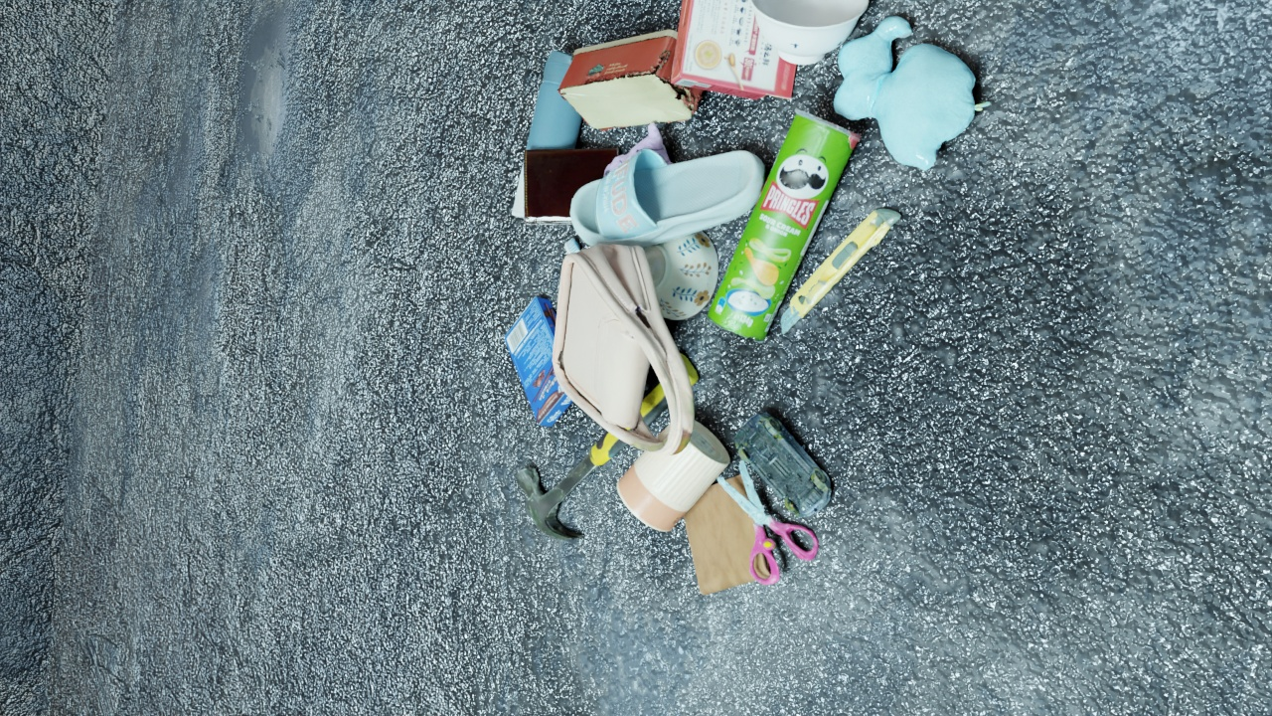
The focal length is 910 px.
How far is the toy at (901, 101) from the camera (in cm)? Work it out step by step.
Edge pixels: (846, 42), (960, 134)
True span ≈ 14.0 cm
Apparent span = √((960 − 846)² + (134 − 42)²) = 146 px
Depth = focal length × true span ÷ apparent span = 910 × 14.0 ÷ 146 = 87.3 cm
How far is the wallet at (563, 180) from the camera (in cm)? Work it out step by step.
Edge pixels: (524, 154), (617, 154)
True span ≈ 11.8 cm
Apparent span = 617 − 524 = 93 px
Depth = focal length × true span ÷ apparent span = 910 × 11.8 ÷ 93 = 115.5 cm
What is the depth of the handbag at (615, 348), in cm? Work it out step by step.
Edge pixels: (595, 245), (669, 454)
True span ≈ 23.9 cm
Apparent span = √((669 − 595)² + (454 − 245)²) = 222 px
Depth = focal length × true span ÷ apparent span = 910 × 23.9 ÷ 222 = 98.0 cm
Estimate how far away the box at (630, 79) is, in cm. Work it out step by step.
Edge pixels: (559, 90), (701, 90)
True span ≈ 16.8 cm
Apparent span = 701 − 559 = 142 px
Depth = focal length × true span ÷ apparent span = 910 × 16.8 ÷ 142 = 107.7 cm
